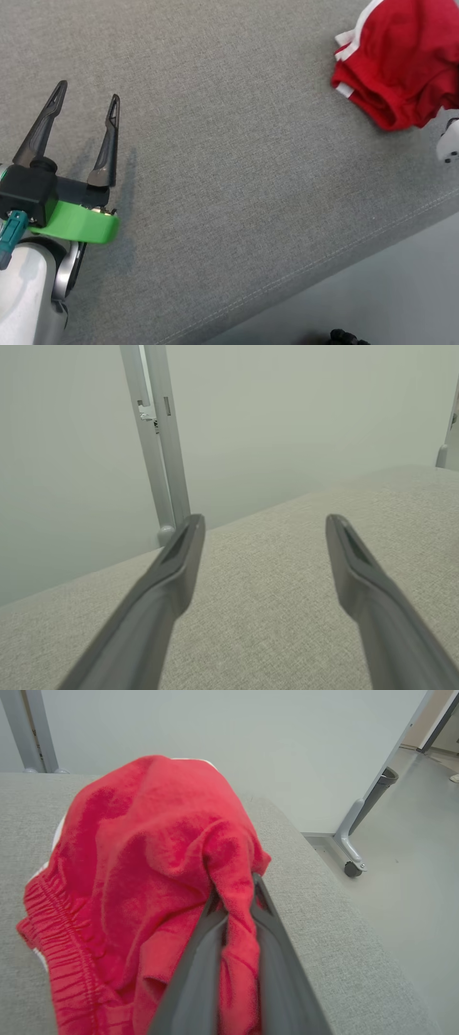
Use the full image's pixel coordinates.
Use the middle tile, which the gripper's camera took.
Tell me the distance from the camera to the metal post at column 162, row 417. Close to 592 millimetres.
Pixel column 27, row 451 is less than 300 millimetres from camera, true? Yes or no? No.
Say the depth of pixel column 376, row 606. Estimated at 75 millimetres.
